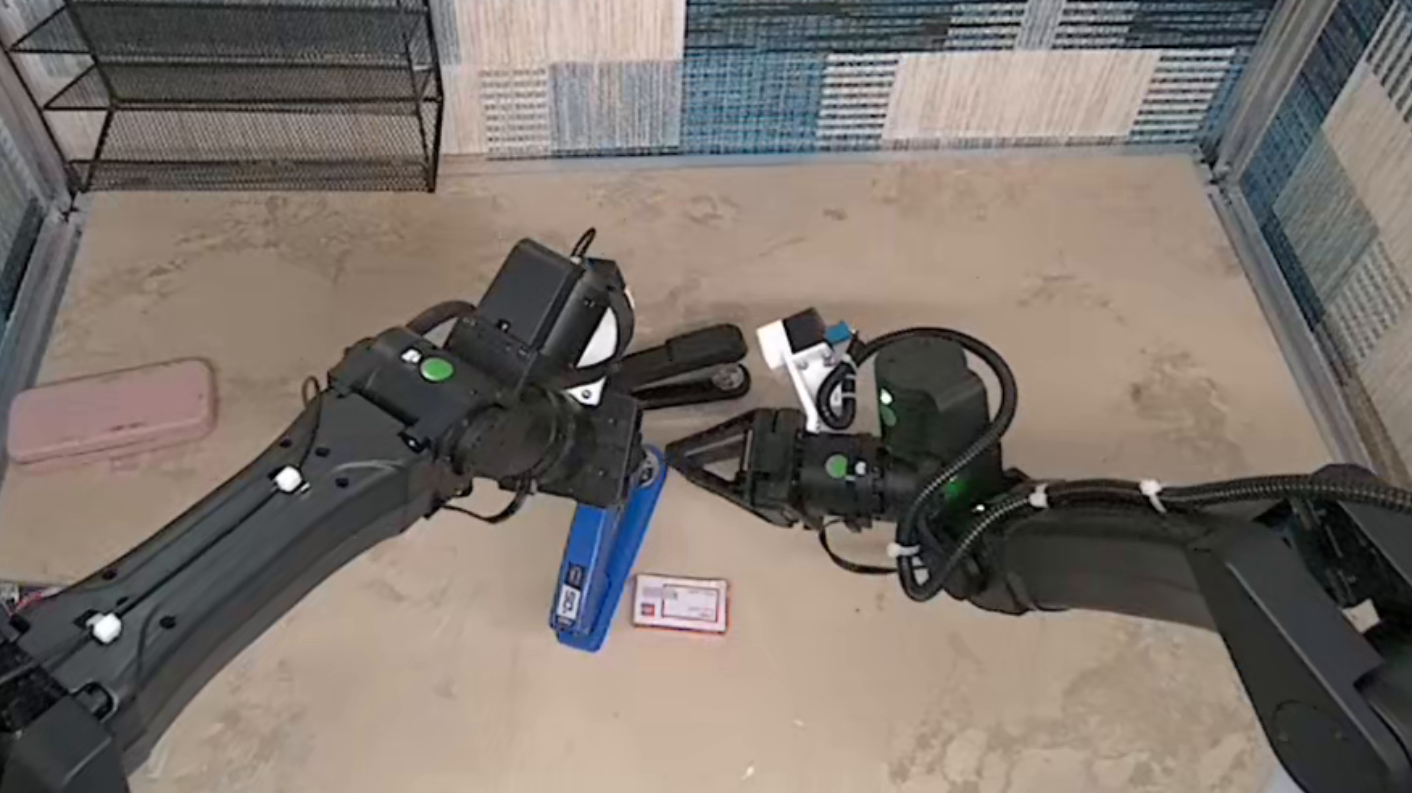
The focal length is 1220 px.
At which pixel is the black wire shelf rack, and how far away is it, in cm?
(191, 10), 113.1 cm
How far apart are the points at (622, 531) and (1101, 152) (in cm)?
74.7
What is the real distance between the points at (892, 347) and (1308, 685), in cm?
33.1
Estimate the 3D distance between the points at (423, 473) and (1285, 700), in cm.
38.0
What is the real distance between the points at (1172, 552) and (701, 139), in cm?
76.2
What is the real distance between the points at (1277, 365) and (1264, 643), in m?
0.676
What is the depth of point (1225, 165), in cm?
127.0
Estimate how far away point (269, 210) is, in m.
1.201
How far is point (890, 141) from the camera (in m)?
1.286
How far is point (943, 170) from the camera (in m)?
1.246
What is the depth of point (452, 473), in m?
0.587
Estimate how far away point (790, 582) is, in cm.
96.6
